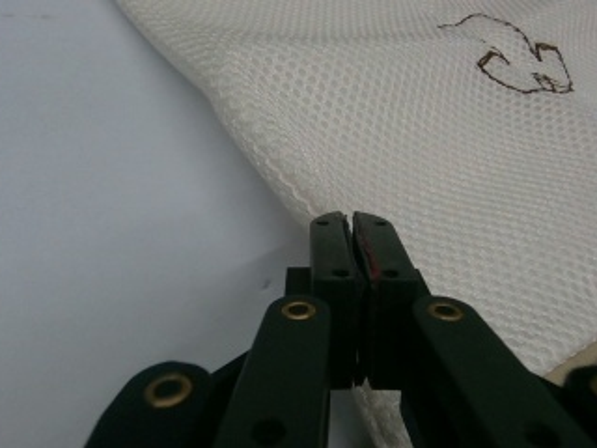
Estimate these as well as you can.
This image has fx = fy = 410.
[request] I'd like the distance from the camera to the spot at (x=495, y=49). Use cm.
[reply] about 20.0 cm
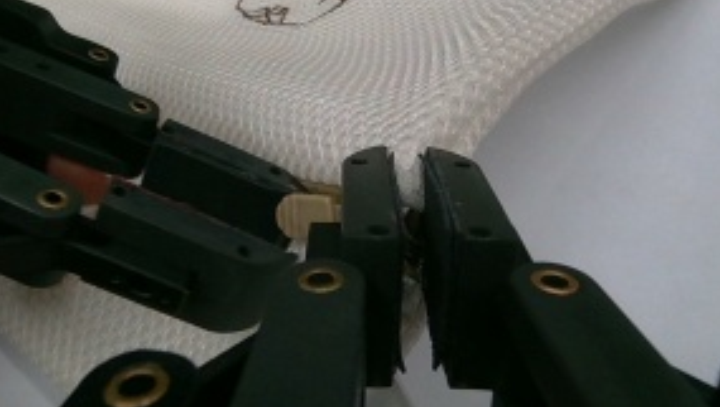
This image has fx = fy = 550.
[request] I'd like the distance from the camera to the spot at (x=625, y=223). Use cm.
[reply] about 17.4 cm
